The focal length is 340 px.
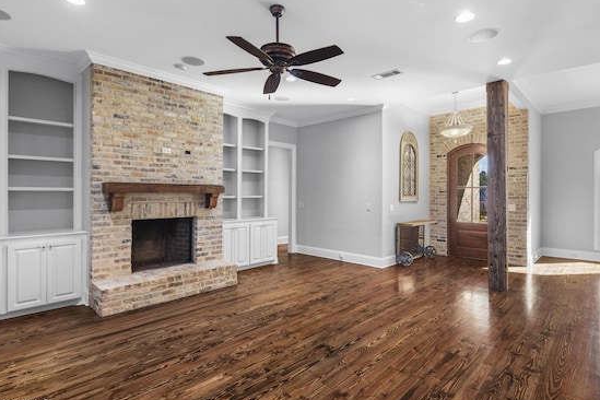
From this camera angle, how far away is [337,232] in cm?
678

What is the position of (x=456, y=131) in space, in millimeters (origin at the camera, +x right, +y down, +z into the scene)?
(2615, -1143, 5685)

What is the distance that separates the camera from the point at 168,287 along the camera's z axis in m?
4.27

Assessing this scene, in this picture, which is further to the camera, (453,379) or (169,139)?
(169,139)

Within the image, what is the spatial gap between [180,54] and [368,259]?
4.44 m

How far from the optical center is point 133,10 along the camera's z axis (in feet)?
9.57

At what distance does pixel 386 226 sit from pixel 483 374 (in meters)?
3.72

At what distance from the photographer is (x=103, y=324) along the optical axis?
3561 mm

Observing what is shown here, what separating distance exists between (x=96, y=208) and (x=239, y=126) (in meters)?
2.77

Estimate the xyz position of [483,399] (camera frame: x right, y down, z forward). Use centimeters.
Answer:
(119, 129, 224)

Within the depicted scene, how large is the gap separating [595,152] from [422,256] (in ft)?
12.3

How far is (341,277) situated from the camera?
5414mm

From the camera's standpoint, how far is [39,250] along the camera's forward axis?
150 inches

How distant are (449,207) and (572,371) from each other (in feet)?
16.1

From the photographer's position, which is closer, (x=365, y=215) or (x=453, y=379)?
(x=453, y=379)

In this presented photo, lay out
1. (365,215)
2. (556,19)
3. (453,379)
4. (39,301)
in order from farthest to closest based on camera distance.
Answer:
(365,215), (39,301), (556,19), (453,379)

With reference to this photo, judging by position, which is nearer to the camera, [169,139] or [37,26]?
[37,26]

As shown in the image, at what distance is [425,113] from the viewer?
23.5 feet

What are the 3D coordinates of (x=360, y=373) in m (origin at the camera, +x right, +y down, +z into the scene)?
(0.45, 1.28, 2.57)

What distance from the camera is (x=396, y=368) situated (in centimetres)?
262

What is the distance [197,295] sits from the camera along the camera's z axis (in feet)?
14.8

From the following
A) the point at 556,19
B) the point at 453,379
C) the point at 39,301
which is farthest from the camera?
the point at 39,301

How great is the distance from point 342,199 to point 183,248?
309 cm
